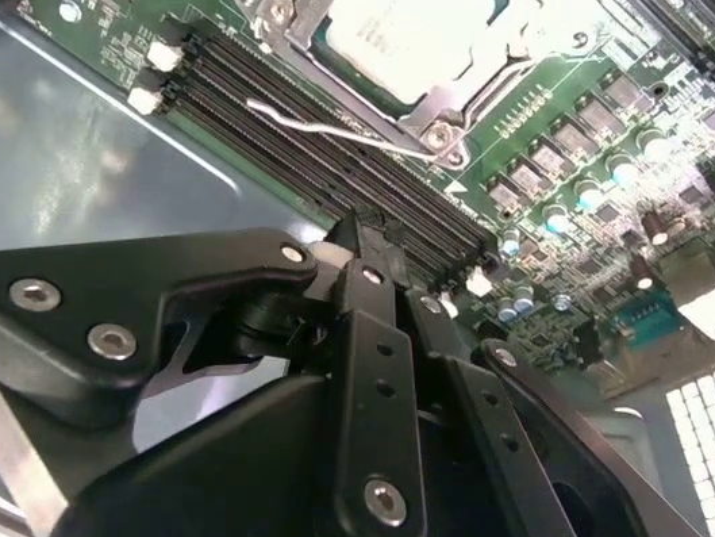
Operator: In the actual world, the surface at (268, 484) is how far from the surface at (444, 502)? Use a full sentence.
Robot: The direct distance between the surface at (268, 484) and the surface at (444, 502) works out to 26 millimeters.
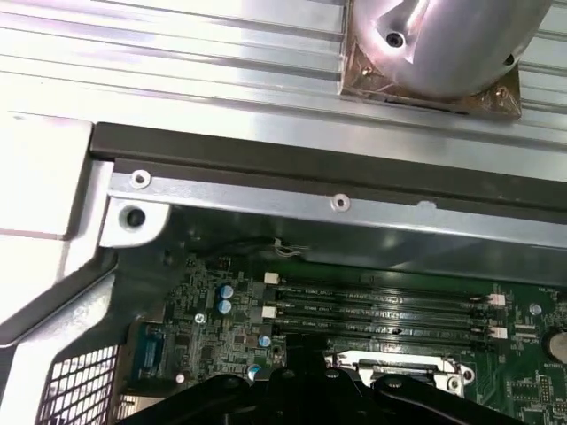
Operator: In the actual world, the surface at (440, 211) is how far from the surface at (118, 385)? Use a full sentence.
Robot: The direct distance between the surface at (440, 211) and the surface at (118, 385) works out to 178 millimeters.
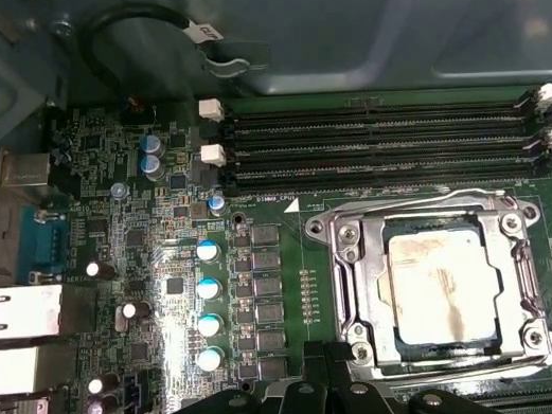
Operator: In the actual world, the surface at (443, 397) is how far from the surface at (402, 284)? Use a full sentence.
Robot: The direct distance between the surface at (443, 397) and the surface at (402, 284) works out to 62 millimeters.
